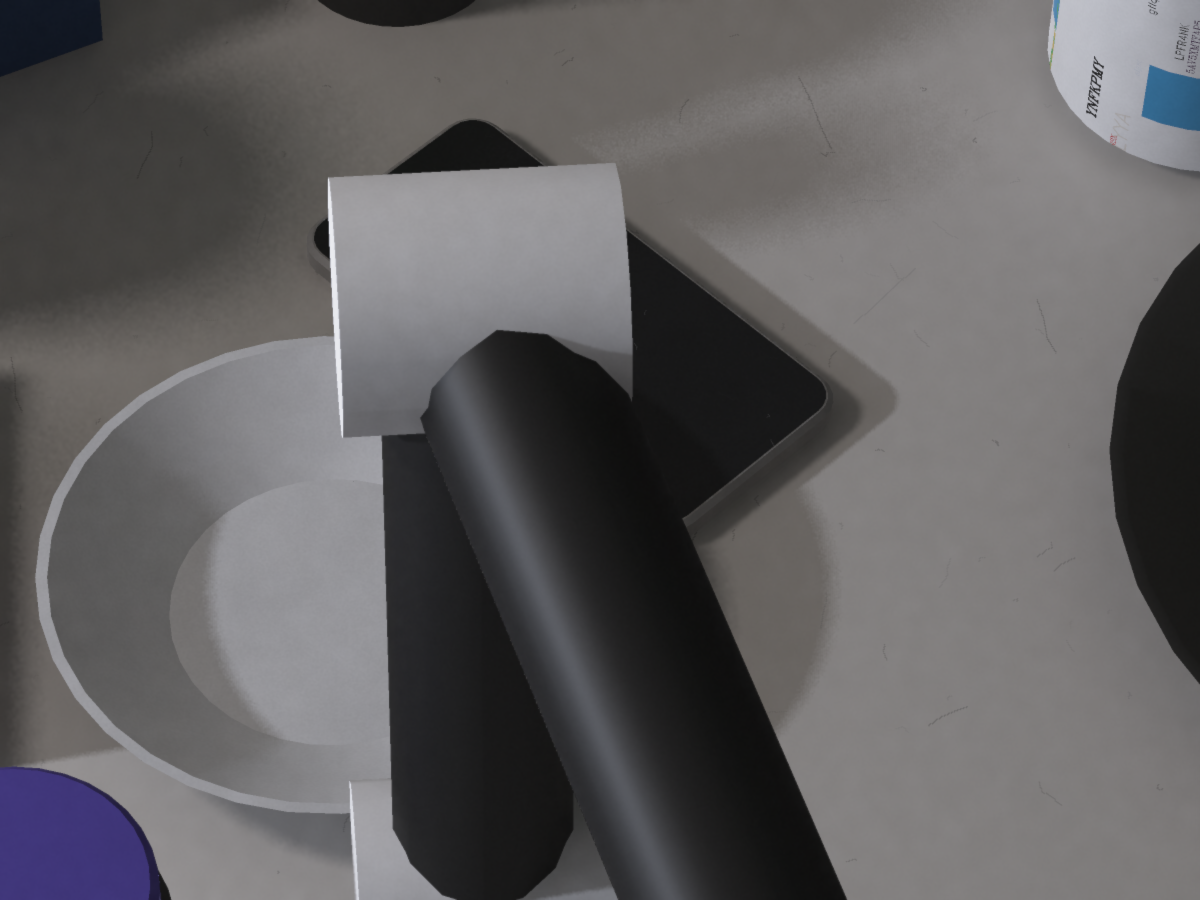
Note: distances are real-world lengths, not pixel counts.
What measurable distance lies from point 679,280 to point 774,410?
0.051 meters

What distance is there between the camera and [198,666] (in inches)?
52.06

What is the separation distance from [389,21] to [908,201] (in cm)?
15.8

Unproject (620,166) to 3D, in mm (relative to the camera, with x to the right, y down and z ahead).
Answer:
(6, -79, 1433)

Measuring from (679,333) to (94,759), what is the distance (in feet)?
0.660

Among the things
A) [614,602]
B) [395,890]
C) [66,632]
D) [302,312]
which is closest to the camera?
[614,602]

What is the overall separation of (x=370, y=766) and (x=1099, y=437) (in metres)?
0.224

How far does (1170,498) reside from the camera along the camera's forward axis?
134.4 centimetres

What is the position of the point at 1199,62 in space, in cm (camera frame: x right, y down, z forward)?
(16.2, -10.5, 139.4)

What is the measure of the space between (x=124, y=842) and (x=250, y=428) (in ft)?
0.804

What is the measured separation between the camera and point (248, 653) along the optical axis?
132.5 centimetres

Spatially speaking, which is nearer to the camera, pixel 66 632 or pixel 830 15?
pixel 66 632

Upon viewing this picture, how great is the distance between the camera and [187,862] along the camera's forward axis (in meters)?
1.291

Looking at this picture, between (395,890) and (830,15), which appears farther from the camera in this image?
(830,15)

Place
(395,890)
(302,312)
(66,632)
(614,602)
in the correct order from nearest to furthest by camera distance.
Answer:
(614,602)
(395,890)
(66,632)
(302,312)

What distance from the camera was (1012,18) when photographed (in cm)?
147.0

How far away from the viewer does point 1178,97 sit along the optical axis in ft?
4.617

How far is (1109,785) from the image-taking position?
131.1 cm

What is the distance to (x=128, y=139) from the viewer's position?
1.435 m

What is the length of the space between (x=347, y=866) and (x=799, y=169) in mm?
260

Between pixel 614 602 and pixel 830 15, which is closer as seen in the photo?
pixel 614 602

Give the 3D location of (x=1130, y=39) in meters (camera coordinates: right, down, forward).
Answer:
(0.144, -0.111, 1.399)

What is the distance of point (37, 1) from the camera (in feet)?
4.694
